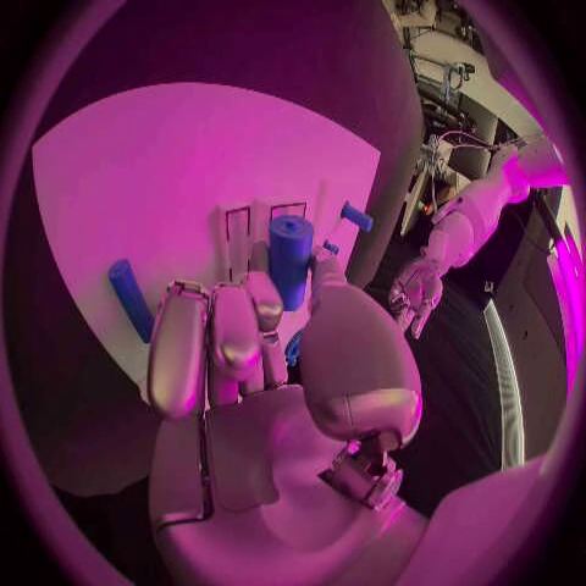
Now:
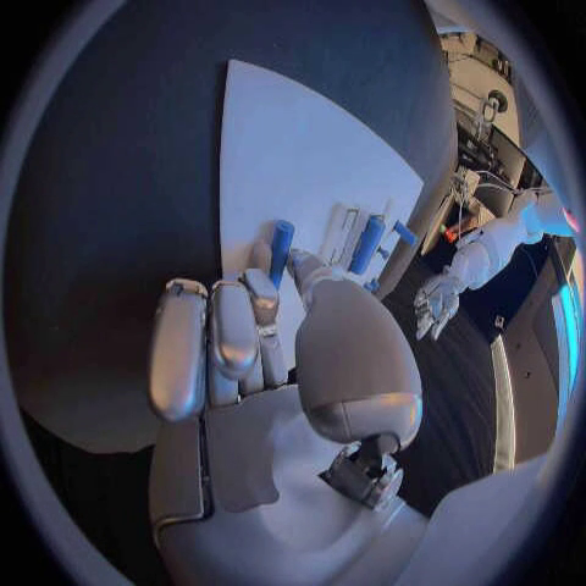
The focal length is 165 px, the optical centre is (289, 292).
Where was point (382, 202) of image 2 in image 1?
[314, 184]
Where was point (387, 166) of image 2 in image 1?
[303, 136]
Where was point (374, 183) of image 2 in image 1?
[282, 164]
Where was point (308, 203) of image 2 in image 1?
[163, 228]
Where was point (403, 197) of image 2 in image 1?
[349, 173]
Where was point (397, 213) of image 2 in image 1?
[344, 195]
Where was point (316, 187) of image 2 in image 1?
[167, 204]
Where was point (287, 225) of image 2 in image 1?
[132, 270]
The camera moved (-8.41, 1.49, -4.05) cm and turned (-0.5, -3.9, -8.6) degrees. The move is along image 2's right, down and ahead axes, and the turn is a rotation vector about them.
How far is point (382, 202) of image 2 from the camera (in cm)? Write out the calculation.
In image 1: (314, 184)
Lens distortion: too large to triangulate
Depth by eye ≈ 19.5 cm
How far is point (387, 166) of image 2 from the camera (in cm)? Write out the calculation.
In image 1: (303, 136)
Lens distortion: too large to triangulate
Depth by eye ≈ 16.1 cm
